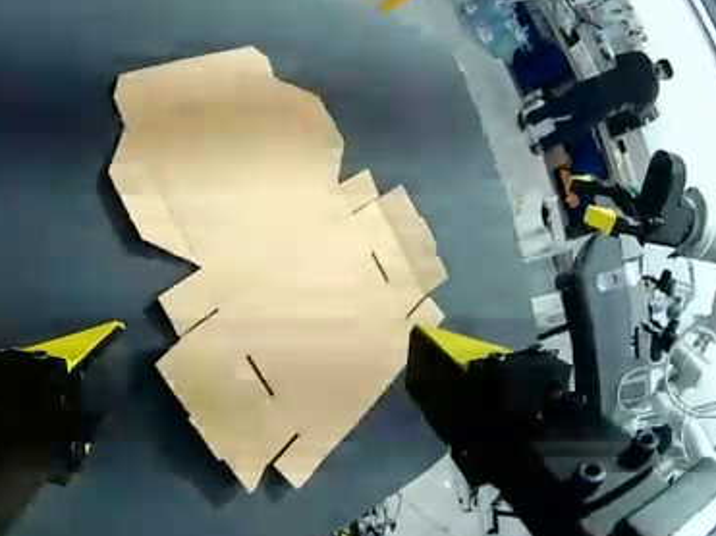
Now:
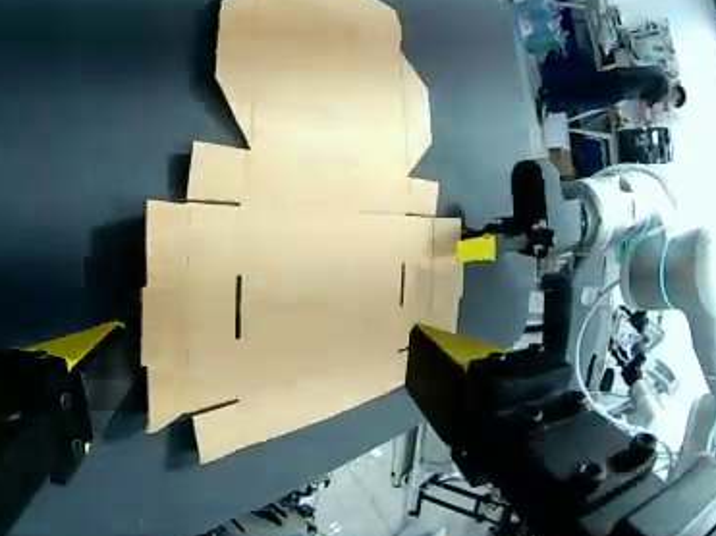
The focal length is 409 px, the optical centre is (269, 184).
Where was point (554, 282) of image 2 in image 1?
[569, 280]
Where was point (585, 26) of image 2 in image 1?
[542, 14]
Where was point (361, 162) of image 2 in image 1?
[309, 259]
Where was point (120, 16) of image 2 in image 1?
[65, 197]
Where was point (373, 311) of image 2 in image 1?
[352, 382]
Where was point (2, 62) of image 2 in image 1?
out of view
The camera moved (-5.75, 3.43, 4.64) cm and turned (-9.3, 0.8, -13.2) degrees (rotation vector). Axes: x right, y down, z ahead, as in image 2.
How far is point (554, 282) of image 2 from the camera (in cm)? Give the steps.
Same point in image 1: (569, 280)
Lens distortion: too large to triangulate
Depth ≈ 107.8 cm
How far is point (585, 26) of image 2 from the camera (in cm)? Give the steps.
Same point in image 1: (542, 14)
Lens distortion: too large to triangulate
Depth ≈ 311.9 cm
